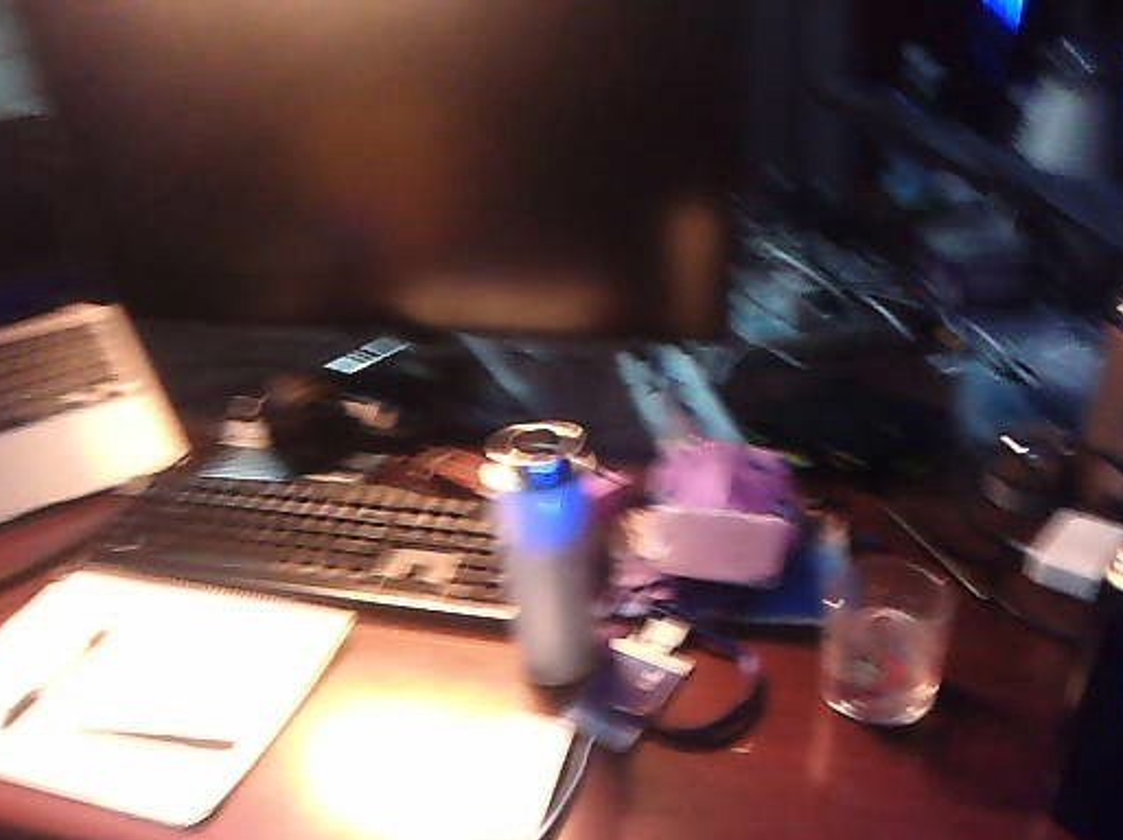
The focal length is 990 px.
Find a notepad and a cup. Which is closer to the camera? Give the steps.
Notepad: at (125, 694), depth ≈ 78.6 cm
Cup: at (889, 607), depth ≈ 70.8 cm
Compare the depths: 70.8 < 78.6
Closer to the camera: cup
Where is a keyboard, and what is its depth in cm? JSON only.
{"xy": [340, 541], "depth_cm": 90.8}
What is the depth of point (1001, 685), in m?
0.720
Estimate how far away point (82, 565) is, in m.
0.943
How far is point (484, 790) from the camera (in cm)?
67.5
